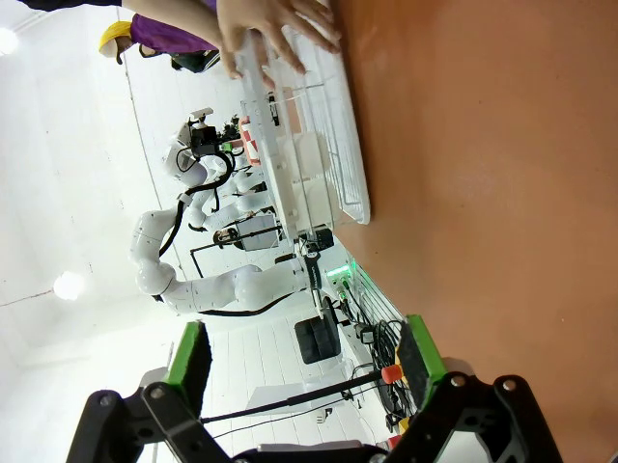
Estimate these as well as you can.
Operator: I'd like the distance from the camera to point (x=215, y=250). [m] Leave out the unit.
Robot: 4.336
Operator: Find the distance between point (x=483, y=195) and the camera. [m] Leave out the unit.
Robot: 0.276
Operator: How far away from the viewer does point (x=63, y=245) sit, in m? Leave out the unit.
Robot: 3.751
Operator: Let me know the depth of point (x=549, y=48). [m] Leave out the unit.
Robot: 0.155
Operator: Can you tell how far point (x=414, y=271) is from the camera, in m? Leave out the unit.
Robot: 0.467
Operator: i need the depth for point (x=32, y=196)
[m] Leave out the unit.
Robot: 3.391
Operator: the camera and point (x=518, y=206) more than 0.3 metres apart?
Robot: No
